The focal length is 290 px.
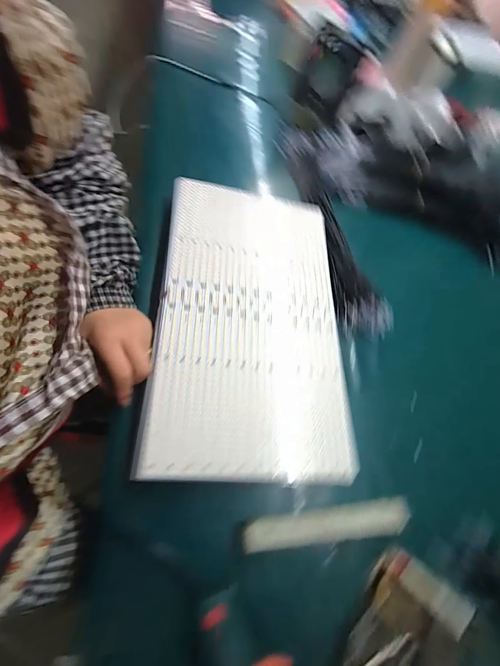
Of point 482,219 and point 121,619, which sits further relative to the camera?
point 482,219

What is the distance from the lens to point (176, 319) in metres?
0.355

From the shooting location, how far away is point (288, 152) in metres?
0.623

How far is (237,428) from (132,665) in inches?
10.25

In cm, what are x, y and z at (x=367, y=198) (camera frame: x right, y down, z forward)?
(23.2, -26.1, 60.5)

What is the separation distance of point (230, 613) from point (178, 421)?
22.7 centimetres

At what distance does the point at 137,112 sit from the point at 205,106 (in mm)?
158

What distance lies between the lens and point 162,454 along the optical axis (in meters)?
0.285

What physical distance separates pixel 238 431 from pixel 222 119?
2.271ft

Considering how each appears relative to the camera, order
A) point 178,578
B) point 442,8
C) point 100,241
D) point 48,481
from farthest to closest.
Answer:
point 442,8 > point 100,241 > point 48,481 > point 178,578

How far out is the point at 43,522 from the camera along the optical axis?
0.265 metres

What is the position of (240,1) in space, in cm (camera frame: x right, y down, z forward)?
(-3.4, -102.1, 98.4)

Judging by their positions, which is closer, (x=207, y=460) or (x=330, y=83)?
(x=207, y=460)

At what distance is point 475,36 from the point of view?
1.077 m

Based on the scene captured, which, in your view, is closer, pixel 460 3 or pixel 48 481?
pixel 48 481

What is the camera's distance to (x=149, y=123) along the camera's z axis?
0.711 m

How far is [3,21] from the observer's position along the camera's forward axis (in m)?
0.180

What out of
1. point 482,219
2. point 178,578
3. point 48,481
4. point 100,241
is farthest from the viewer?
point 482,219

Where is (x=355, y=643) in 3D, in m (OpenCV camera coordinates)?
(0.104, 0.311, 0.271)

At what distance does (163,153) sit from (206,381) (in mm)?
669

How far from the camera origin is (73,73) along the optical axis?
0.789 ft

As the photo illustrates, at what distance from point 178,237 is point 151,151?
47.9 centimetres

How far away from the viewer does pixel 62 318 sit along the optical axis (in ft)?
0.883
